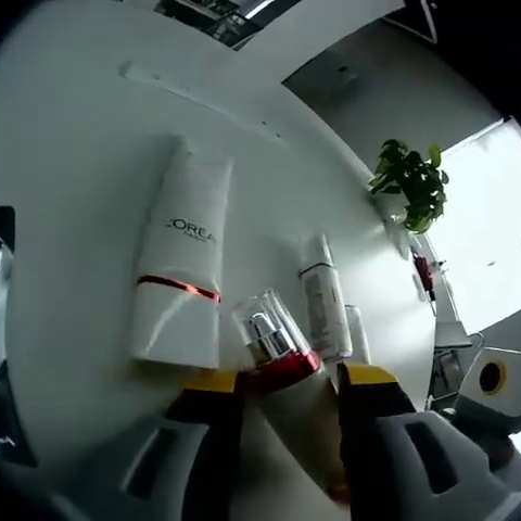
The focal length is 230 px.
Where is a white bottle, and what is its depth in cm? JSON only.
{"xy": [330, 339], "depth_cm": 17.4}
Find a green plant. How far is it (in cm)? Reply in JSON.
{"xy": [403, 173], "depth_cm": 71.9}
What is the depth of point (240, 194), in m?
0.206
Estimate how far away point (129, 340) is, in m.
0.088
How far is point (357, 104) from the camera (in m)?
2.355
